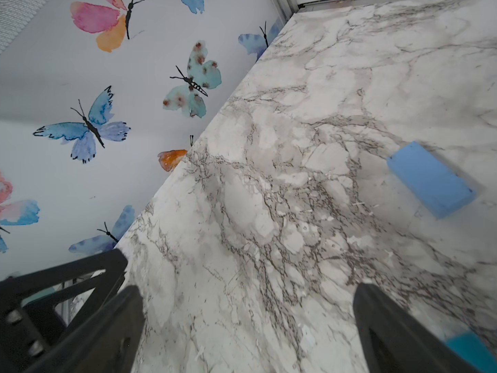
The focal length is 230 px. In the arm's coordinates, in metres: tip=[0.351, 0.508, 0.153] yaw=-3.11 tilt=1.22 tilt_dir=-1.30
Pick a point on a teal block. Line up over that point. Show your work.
Teal block: pixel (470, 351)
Where the gripper would land: (337, 335)
Error right in the image ≈ 0.079 m
Error up in the image ≈ -0.012 m
Image right, in the arm's axes = (cos(yaw), sin(yaw)) = (cos(-3.11), sin(-3.11)) = (-1.000, -0.032)
Image up, in the arm's axes = (-sin(yaw), cos(yaw)) = (0.032, -1.000)
Move = error right * image right + error up * image up = 0.079 * (-1.000, -0.032) + (-0.012) * (0.032, -1.000) = (-0.079, 0.009) m
Target = tip + move = (0.351, 0.508) + (-0.079, 0.009) = (0.272, 0.517) m
Length of the move = sqrt((-0.079)^2 + 0.009^2) = 0.080 m
Lined up before the move (within 0.02 m)? 0.080 >= 0.02, so no
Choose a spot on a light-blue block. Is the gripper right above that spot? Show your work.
Light-blue block: pixel (431, 180)
Where the gripper would land: (337, 335)
Error right in the image ≈ 0.104 m
Error up in the image ≈ 0.092 m
Image right, in the arm's axes = (cos(yaw), sin(yaw)) = (cos(-3.11), sin(-3.11)) = (-1.000, -0.032)
Image up, in the arm's axes = (-sin(yaw), cos(yaw)) = (0.032, -1.000)
Move = error right * image right + error up * image up = 0.104 * (-1.000, -0.032) + 0.092 * (0.032, -1.000) = (-0.101, -0.095) m
Target = tip + move = (0.351, 0.508) + (-0.101, -0.095) = (0.250, 0.413) m
Length of the move = sqrt((-0.101)^2 + (-0.095)^2) = 0.139 m
Lined up (within 0.02 m)? 0.139 >= 0.02, so no
